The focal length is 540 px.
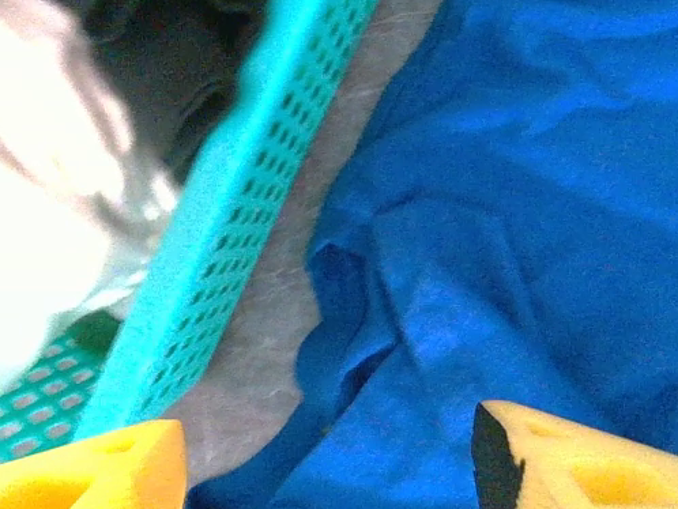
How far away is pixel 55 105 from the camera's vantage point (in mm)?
129

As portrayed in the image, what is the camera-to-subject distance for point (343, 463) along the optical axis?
20.8 cm

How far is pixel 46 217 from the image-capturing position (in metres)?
0.136

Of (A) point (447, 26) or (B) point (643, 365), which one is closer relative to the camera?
(B) point (643, 365)

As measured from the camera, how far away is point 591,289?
0.190 m

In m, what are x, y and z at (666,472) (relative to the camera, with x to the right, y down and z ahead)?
(0.040, 0.027, 0.068)

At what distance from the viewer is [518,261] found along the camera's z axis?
0.200 m

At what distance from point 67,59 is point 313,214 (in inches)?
4.84

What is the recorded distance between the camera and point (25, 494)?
70 millimetres

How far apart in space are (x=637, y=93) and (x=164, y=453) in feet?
0.612

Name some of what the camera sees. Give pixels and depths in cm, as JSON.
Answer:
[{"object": "dark cloth", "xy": [164, 14], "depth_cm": 12.8}]

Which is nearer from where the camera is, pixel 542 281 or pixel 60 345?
pixel 542 281

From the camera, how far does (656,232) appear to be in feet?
0.602

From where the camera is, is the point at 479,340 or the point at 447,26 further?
the point at 447,26

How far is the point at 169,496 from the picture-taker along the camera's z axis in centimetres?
8.5

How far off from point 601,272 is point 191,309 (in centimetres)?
14.3

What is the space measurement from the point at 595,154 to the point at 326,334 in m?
0.120

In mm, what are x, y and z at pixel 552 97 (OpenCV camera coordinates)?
(75, -55, 188)
